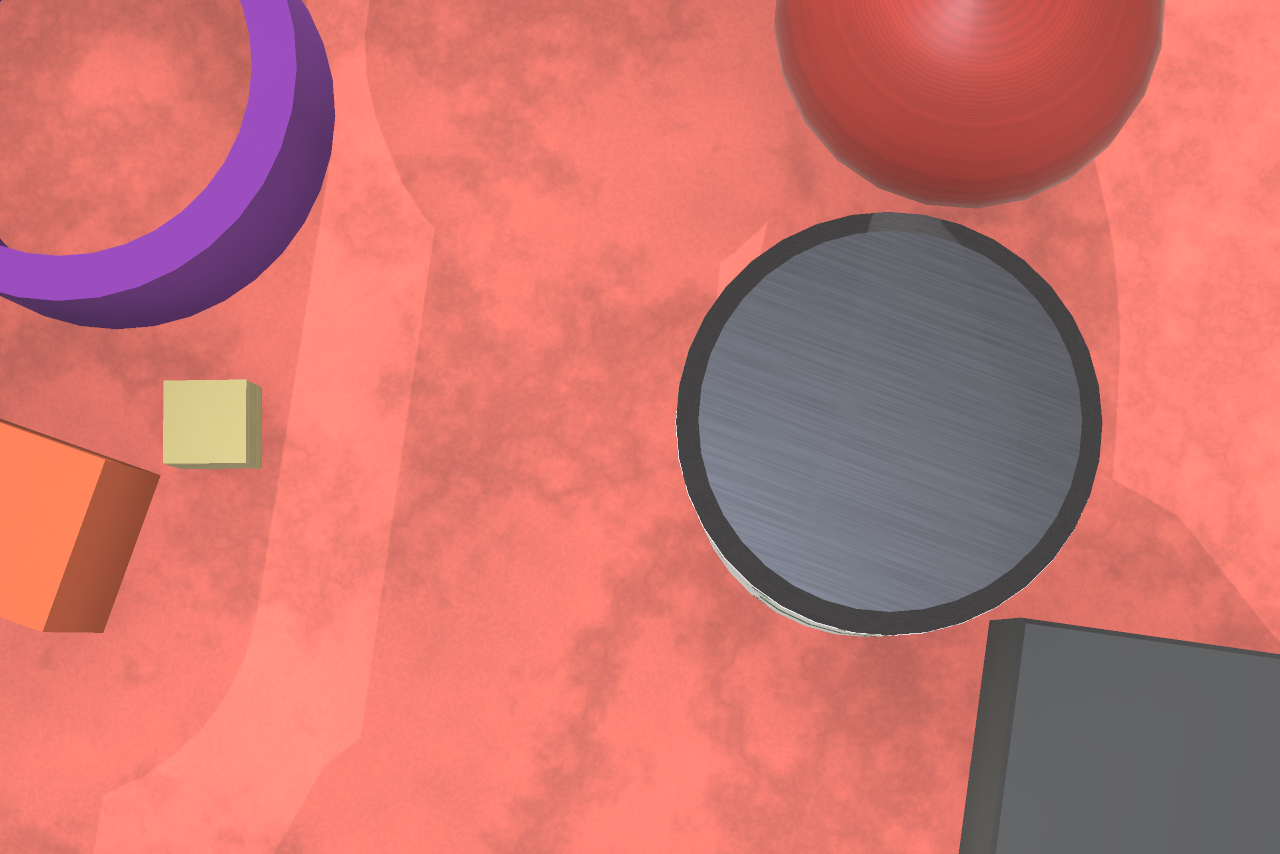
Operator: Is the camera closer to the can seen at (888, 425) than to the block seen at (212, 424)?
Robot: Yep
Operator: Next, the distance between the can seen at (888, 425) and the block seen at (212, 424). Use meters.
Robot: 0.166
Operator: Find the distance between the surface at (478, 274) and the camera. Use meters.
Robot: 0.567
Operator: Depth of the surface at (880, 371) from the viewer, in meters?
Robot: 0.451
Operator: Which of the surface at (1061, 487) or the surface at (541, 585) is the shorter distance from the camera?
Robot: surface at (1061, 487)
